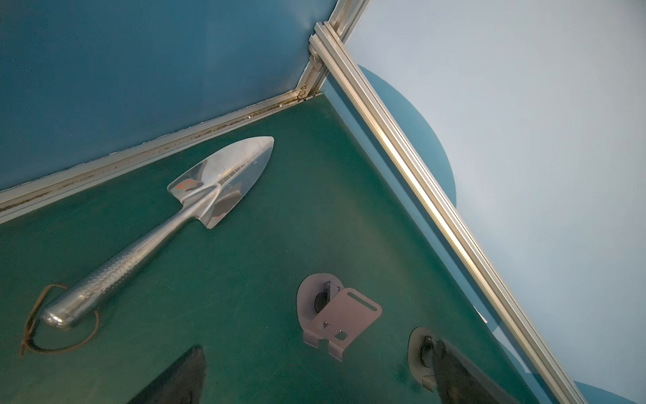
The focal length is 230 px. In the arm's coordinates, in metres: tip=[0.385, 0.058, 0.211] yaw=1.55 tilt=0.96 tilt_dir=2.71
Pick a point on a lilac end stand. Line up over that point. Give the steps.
Lilac end stand: pixel (337, 316)
Spot straight below the gripper: (226, 336)
Error right in the picture ≈ 0.106 m
Error up in the picture ≈ 0.017 m
Picture right, in the arm's axes = (cos(yaw), sin(yaw)) = (cos(1.55), sin(1.55)) = (0.021, 1.000)
Picture up, in the arm's axes = (-sin(yaw), cos(yaw)) = (-1.000, 0.021)
Move = error right × picture right + error up × picture up = 0.106 × (0.021, 1.000) + 0.017 × (-1.000, 0.021) = (-0.015, 0.106) m
Target = tip + move = (0.385, 0.058) + (-0.015, 0.106) = (0.370, 0.164) m
Distance to move = √((-0.015)² + 0.106²) = 0.107 m
Already lined up (within 0.02 m)? 0.107 ≥ 0.02, so no
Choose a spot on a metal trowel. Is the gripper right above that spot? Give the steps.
Metal trowel: pixel (177, 219)
Spot straight below the gripper: (226, 336)
Error right in the picture ≈ -0.070 m
Error up in the picture ≈ 0.111 m
Picture right, in the arm's axes = (cos(yaw), sin(yaw)) = (cos(1.55), sin(1.55)) = (0.021, 1.000)
Picture up, in the arm's axes = (-sin(yaw), cos(yaw)) = (-1.000, 0.021)
Move = error right × picture right + error up × picture up = -0.070 × (0.021, 1.000) + 0.111 × (-1.000, 0.021) = (-0.112, -0.068) m
Target = tip + move = (0.385, 0.058) + (-0.112, -0.068) = (0.273, -0.010) m
Distance to move = √((-0.112)² + (-0.068)²) = 0.131 m
Lined up (within 0.02 m)? 0.131 ≥ 0.02, so no
